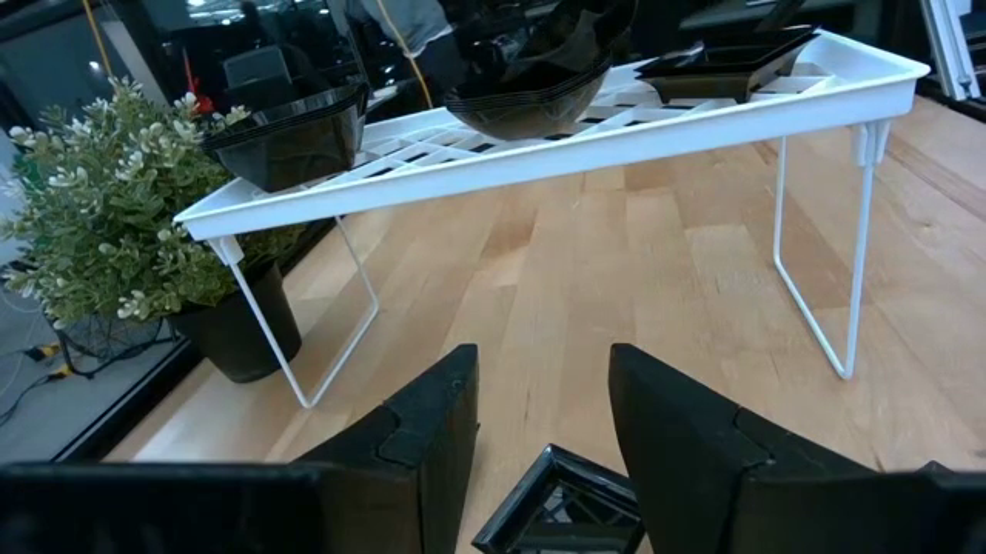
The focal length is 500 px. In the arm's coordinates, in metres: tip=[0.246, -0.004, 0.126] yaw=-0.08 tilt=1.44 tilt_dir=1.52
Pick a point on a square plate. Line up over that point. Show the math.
Square plate: pixel (563, 508)
Where the gripper would land: below the picture
Offset right in the picture ~ -0.009 m
Offset up in the picture ~ 0.067 m
Picture right, in the arm's axes = (cos(yaw), sin(yaw)) = (cos(-0.08), sin(-0.08)) = (0.997, -0.080)
Picture up, in the arm's axes = (-sin(yaw), cos(yaw)) = (0.080, 0.997)
Move = offset right * picture right + offset up * picture up = -0.009 * (0.997, -0.080) + 0.067 * (0.080, 0.997) = (-0.004, 0.068) m
New position = tip + move = (0.246, -0.004) + (-0.004, 0.068) = (0.242, 0.064) m
Length of the move = sqrt((-0.004)**2 + 0.068**2) = 0.068 m
Lined up to begin with (within 0.02 m)? 0.068 >= 0.02, so no
